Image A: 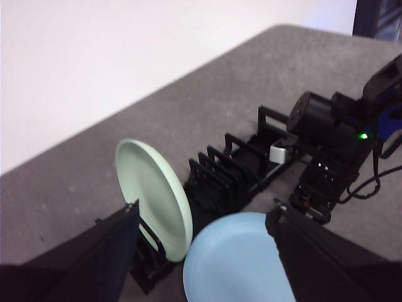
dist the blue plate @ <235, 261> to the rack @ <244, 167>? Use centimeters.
15 centimeters
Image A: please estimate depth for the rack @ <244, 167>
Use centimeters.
50 centimeters
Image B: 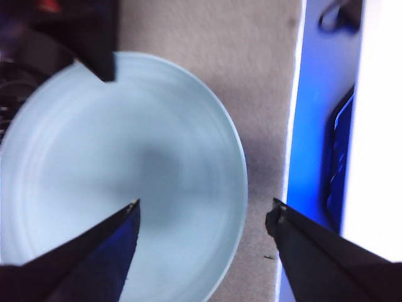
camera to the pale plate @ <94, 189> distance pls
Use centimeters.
24 centimeters
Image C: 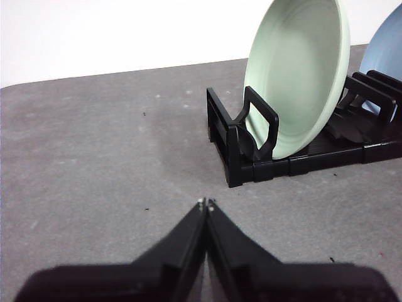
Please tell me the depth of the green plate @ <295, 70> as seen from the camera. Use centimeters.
34 centimeters
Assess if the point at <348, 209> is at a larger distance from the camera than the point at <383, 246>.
yes
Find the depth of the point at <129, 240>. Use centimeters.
27 centimeters
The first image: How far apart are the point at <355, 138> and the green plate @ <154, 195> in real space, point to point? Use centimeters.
31 centimeters
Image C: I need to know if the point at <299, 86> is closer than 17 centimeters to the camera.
no
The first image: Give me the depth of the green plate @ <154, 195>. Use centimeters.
48 centimeters
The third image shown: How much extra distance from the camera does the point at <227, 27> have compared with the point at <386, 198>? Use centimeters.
44 centimeters
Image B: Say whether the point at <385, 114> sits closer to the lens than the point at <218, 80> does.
yes
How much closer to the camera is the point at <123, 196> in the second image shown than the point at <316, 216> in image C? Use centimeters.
5 centimeters
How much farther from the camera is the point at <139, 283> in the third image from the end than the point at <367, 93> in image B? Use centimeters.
18 centimeters
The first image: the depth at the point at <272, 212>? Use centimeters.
13 centimeters
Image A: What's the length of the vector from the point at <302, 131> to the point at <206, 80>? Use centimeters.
57 centimeters
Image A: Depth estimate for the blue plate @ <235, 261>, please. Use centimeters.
46 centimeters
